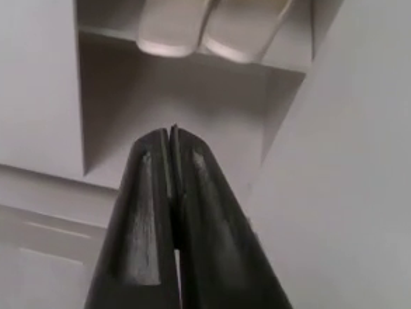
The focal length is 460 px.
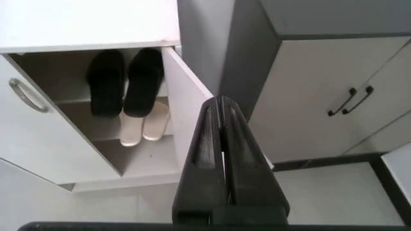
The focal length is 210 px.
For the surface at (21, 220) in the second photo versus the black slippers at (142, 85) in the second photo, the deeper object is the surface at (21, 220) in the second photo.
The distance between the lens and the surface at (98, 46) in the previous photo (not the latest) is 885 mm.
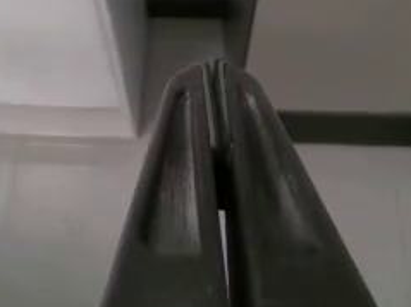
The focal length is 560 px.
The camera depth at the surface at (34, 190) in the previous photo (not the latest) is 1051 mm.
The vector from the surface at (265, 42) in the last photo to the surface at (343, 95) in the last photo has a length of 267 mm.
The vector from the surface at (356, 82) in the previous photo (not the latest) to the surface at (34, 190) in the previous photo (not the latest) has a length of 1415 mm.
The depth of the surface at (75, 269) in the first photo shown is 802 mm.
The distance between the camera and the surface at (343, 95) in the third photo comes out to 1138 mm.
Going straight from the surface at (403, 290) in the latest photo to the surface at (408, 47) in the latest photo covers 459 mm.
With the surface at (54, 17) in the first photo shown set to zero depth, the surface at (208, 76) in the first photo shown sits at 420 mm.
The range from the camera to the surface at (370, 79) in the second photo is 536 mm.
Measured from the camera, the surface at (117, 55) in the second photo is 638 mm away.
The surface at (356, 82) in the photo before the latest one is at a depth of 537 mm.
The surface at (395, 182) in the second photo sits 1059 mm from the camera.
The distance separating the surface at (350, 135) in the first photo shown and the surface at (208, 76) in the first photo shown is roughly 457 mm.
